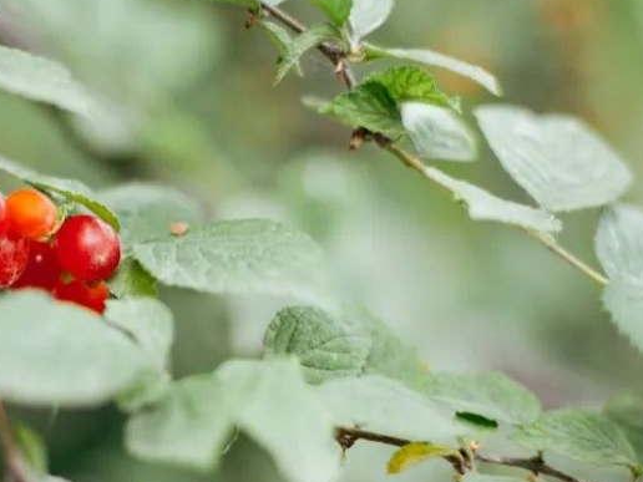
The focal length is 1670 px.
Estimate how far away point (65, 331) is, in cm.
21.0
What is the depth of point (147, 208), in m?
0.29
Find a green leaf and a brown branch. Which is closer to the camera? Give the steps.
Green leaf: at (35, 355), depth ~ 20.4 cm
Brown branch: at (411, 157), depth ~ 27.6 cm
Depths: 20.4 < 27.6
Answer: green leaf
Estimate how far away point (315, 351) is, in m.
0.27
